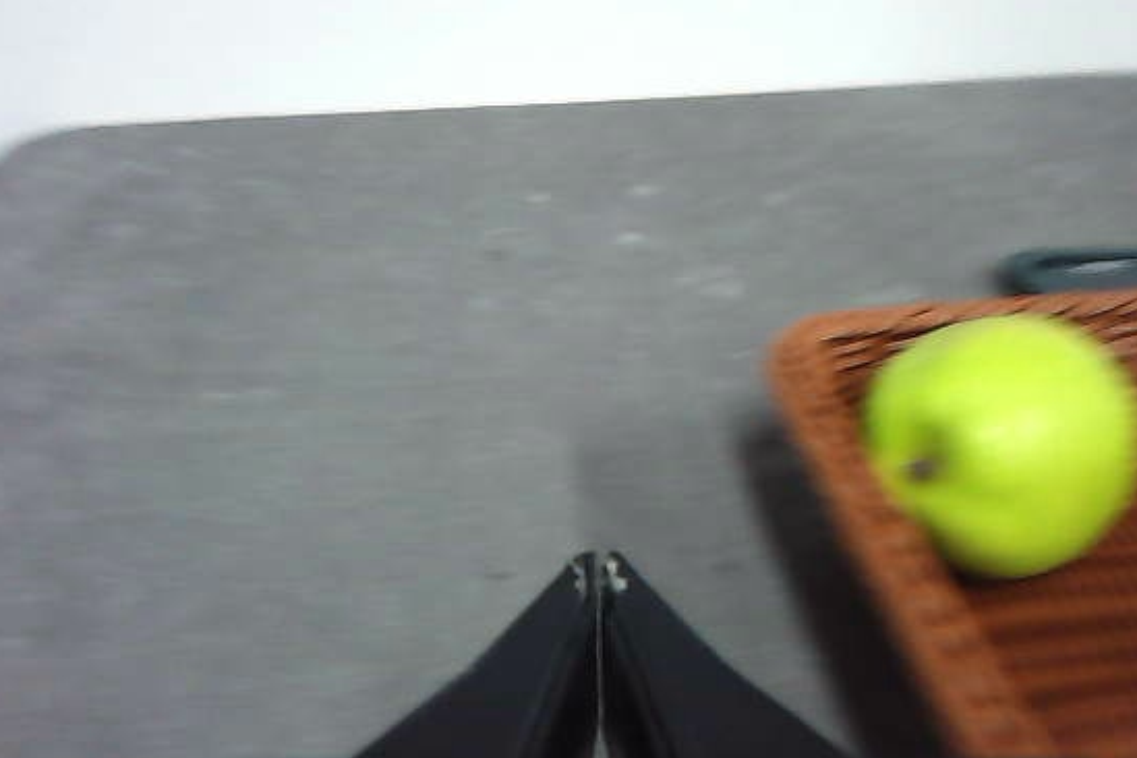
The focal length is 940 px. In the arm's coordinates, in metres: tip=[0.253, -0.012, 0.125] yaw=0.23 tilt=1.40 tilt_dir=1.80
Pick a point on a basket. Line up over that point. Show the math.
Basket: at (1040, 603)
Going straight down, the gripper lands: below the picture
Error right in the picture ≈ 0.130 m
Error up in the picture ≈ 0.106 m
Picture right, in the arm's axes = (cos(yaw), sin(yaw)) = (cos(0.23), sin(0.23)) = (0.974, 0.228)
Picture up, in the arm's axes = (-sin(yaw), cos(yaw)) = (-0.228, 0.974)
Move = error right · picture right + error up · picture up = 0.130 · (0.974, 0.228) + 0.106 · (-0.228, 0.974) = (0.102, 0.133) m
New position = tip + move = (0.253, -0.012) + (0.102, 0.133) = (0.355, 0.121) m
Distance to move = √(0.102² + 0.133²) = 0.168 m
Lined up before moving (within 0.02 m)? 0.168 ≥ 0.02, so no
